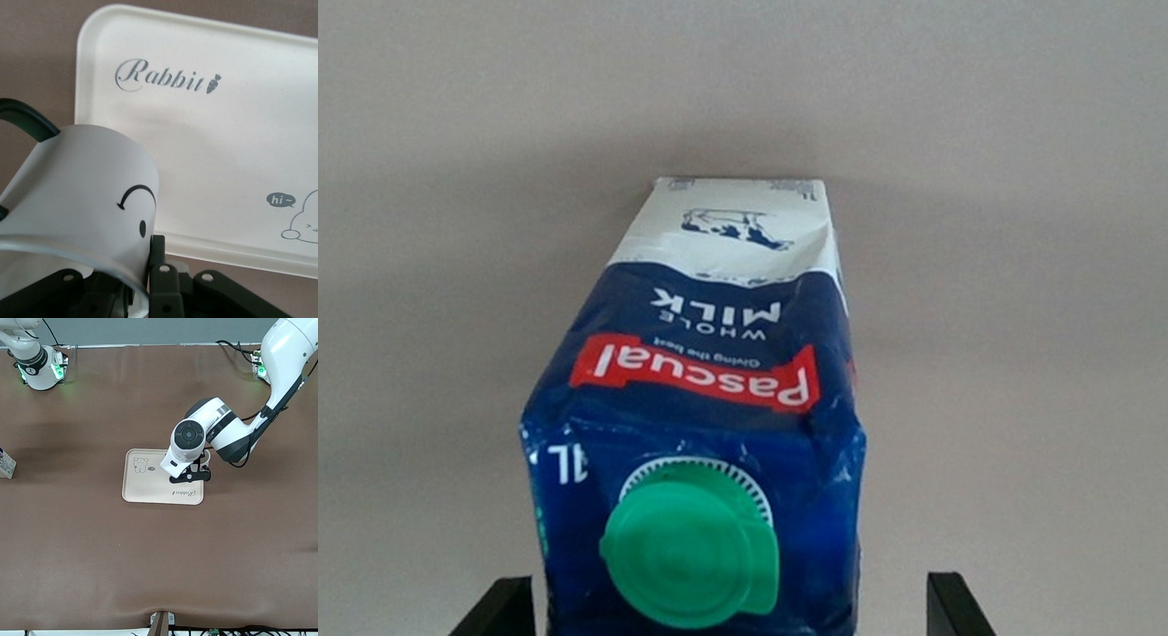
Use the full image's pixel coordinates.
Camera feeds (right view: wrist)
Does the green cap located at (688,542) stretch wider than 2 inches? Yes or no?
no
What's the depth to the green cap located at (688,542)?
about 4.9 inches
